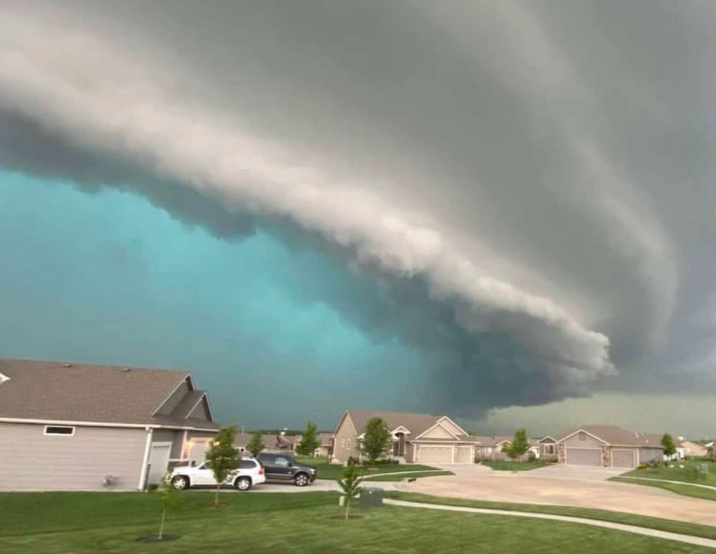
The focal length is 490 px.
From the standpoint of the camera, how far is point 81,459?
85.9 ft

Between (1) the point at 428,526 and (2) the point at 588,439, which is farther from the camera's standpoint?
(2) the point at 588,439

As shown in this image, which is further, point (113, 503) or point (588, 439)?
point (588, 439)

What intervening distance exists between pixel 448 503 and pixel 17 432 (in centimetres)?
2257

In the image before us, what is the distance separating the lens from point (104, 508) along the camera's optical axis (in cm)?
2047

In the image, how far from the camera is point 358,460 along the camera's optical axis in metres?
61.2

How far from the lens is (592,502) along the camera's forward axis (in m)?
26.2

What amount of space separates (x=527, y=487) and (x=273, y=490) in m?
18.3

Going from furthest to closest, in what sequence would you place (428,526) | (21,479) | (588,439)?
(588,439)
(21,479)
(428,526)

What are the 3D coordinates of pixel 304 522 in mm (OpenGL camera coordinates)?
(-1919, -8782, -17672)

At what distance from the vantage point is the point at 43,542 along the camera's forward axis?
1350cm

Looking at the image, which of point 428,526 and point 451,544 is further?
point 428,526

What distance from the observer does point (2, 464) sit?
25203 mm

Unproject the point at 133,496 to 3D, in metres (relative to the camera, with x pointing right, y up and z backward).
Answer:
(-10.84, -10.60, -23.81)

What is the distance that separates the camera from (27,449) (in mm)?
25719

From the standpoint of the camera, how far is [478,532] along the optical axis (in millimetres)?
16234

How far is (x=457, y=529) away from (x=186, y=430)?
20377 mm

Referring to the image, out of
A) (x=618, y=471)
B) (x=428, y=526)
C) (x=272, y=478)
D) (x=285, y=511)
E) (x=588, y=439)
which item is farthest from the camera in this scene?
(x=588, y=439)

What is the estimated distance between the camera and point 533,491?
3256 cm

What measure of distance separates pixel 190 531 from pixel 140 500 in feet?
29.0

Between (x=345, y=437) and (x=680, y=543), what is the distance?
62.4m

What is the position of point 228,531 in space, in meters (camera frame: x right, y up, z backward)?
(-4.07, -8.02, -15.55)

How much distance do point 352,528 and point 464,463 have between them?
58698mm
